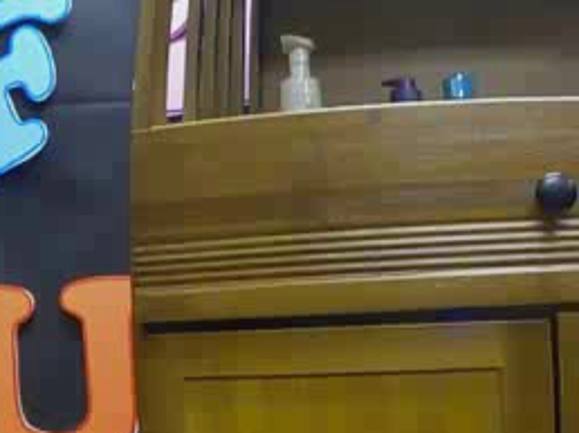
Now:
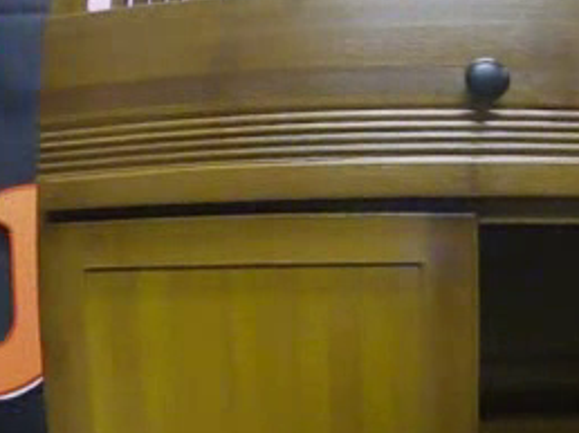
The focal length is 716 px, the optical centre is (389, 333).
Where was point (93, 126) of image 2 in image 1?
[185, 242]
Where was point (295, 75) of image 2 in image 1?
[375, 192]
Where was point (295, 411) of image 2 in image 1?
out of view
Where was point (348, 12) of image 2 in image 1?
[422, 128]
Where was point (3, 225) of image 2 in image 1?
[75, 316]
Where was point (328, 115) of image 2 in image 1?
[409, 231]
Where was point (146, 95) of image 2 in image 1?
[235, 212]
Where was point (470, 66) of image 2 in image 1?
[539, 179]
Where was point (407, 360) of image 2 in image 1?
out of view
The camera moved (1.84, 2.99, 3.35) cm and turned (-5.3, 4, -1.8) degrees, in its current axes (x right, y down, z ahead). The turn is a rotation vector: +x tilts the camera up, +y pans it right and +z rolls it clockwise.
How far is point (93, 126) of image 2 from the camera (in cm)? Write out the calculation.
Same point in image 1: (185, 242)
Lens distortion: too large to triangulate
Depth: about 38.0 cm
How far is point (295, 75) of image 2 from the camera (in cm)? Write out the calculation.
Same point in image 1: (375, 192)
Lens distortion: too large to triangulate
Depth: about 38.4 cm
